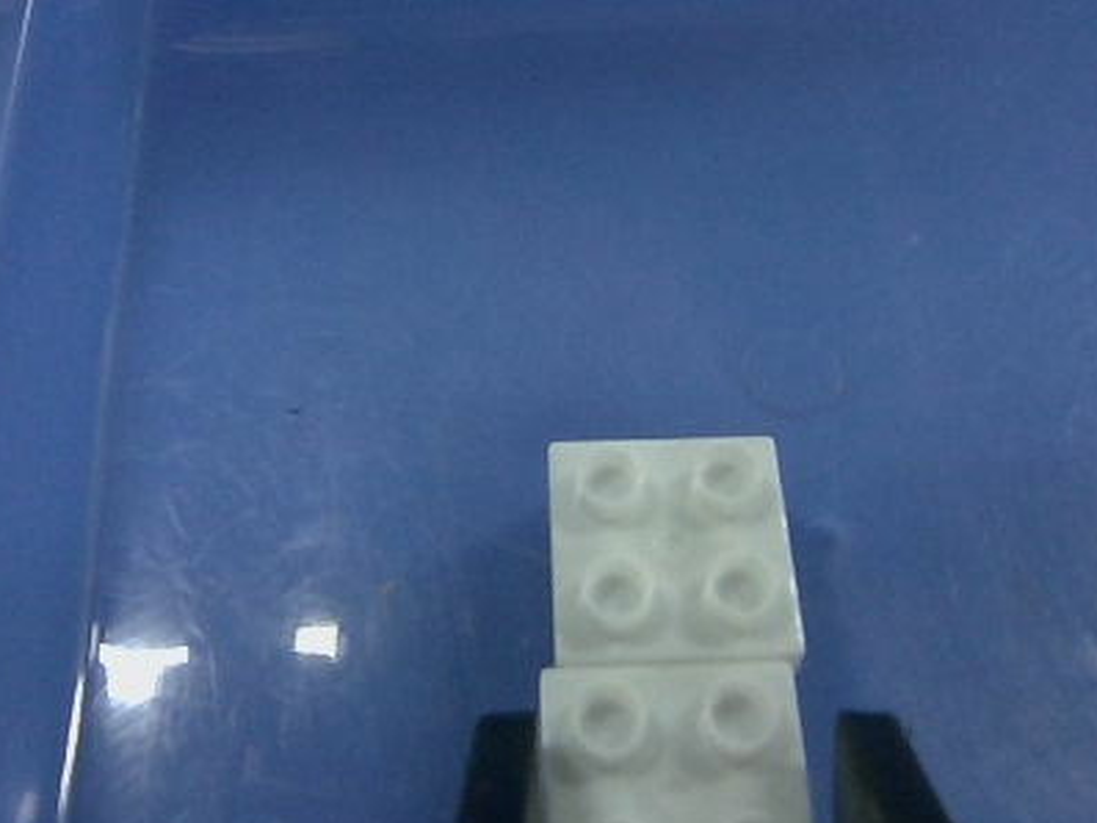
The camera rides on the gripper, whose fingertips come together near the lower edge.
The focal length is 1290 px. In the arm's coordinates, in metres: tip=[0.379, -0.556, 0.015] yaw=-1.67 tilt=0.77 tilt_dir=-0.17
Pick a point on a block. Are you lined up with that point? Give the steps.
Block: pixel (670, 528)
Where the gripper would land if it went straight down: (685, 791)
Error right in the image ≈ 0.000 m
Error up in the image ≈ 0.033 m
Image right, in the arm's axes = (cos(yaw), sin(yaw)) = (cos(-1.67), sin(-1.67)) = (-0.099, -0.995)
Image up, in the arm's axes = (-sin(yaw), cos(yaw)) = (0.995, -0.099)
Move = error right × image right + error up × image up = 0.000 × (-0.099, -0.995) + 0.033 × (0.995, -0.099) = (0.033, -0.003) m
New position = tip + move = (0.379, -0.556) + (0.033, -0.003) = (0.412, -0.559) m
Distance to move = √(0.033² + (-0.003)²) = 0.033 m
Lined up (within 0.02 m)? 0.033 ≥ 0.02, so no
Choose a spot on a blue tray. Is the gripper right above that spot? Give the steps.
Blue tray: pixel (957, 114)
Where the gripper would land if it went straight down: (685, 791)
Error right in the image ≈ 0.062 m
Error up in the image ≈ 0.132 m
Image right, in the arm's axes = (cos(yaw), sin(yaw)) = (cos(-1.67), sin(-1.67)) = (-0.099, -0.995)
Image up, in the arm's axes = (-sin(yaw), cos(yaw)) = (0.995, -0.099)
Move = error right × image right + error up × image up = 0.062 × (-0.099, -0.995) + 0.132 × (0.995, -0.099) = (0.125, -0.075) m
New position = tip + move = (0.379, -0.556) + (0.125, -0.075) = (0.504, -0.631) m
Distance to move = √(0.125² + (-0.075)²) = 0.146 m
Lined up (within 0.02 m)? 0.146 ≥ 0.02, so no
